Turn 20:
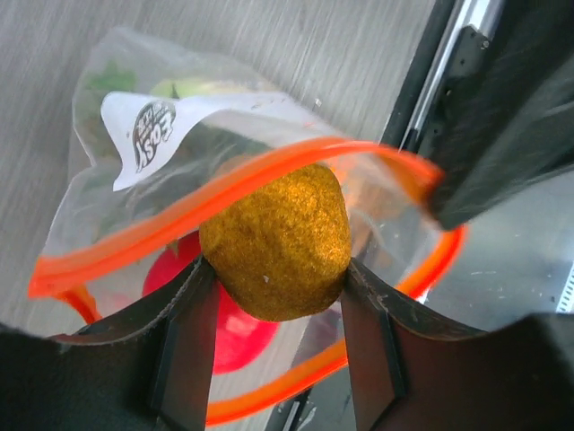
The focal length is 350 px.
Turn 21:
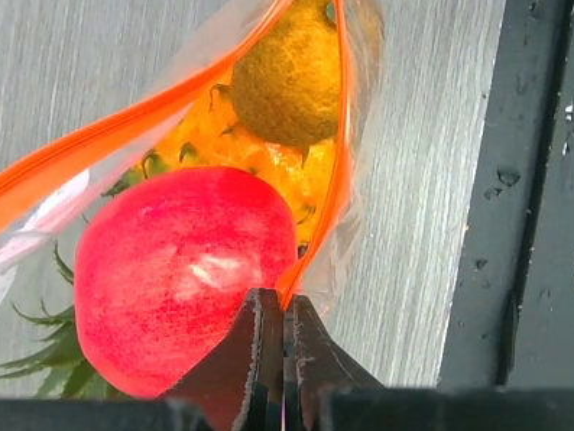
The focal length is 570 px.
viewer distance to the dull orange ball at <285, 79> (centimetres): 17.0
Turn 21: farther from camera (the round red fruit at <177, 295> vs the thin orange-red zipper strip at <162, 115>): round red fruit
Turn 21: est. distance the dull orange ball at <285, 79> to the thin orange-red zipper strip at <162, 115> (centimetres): 5.1
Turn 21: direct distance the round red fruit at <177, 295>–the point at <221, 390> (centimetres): 7.3
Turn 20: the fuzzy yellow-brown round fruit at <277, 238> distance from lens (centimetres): 11.7
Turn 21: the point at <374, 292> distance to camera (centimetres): 36.2
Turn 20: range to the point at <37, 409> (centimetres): 4.2
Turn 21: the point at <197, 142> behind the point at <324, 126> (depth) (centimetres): 3.3
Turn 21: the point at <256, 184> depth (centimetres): 17.3
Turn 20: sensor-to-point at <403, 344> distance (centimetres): 7.0
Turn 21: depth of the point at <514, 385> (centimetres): 35.3
